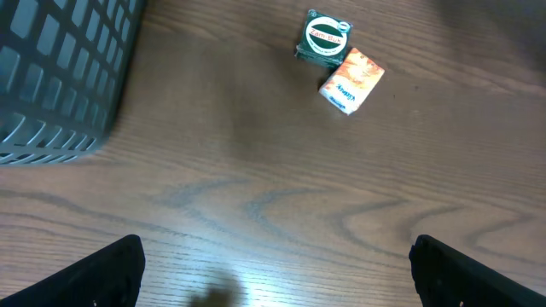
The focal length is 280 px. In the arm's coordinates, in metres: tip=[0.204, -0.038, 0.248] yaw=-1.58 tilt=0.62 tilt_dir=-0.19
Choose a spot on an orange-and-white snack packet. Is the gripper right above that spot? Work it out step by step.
Orange-and-white snack packet: pixel (345, 89)
Where the gripper would land: (246, 211)
Offset right in the picture ~ 0.121 m
Offset up in the picture ~ 0.155 m
Picture right, in the arm's axes = (cos(yaw), sin(yaw)) = (cos(-1.58), sin(-1.58)) = (-0.009, -1.000)
Picture up, in the arm's axes = (-sin(yaw), cos(yaw)) = (1.000, -0.009)
Move = offset right * picture right + offset up * picture up = 0.121 * (-0.009, -1.000) + 0.155 * (1.000, -0.009) = (0.154, -0.122) m
New position = tip + move = (0.204, -0.038) + (0.154, -0.122) = (0.358, -0.160) m
Distance to move = sqrt(0.154**2 + (-0.122)**2) = 0.196 m
Lined up (within 0.02 m)? 0.196 >= 0.02, so no
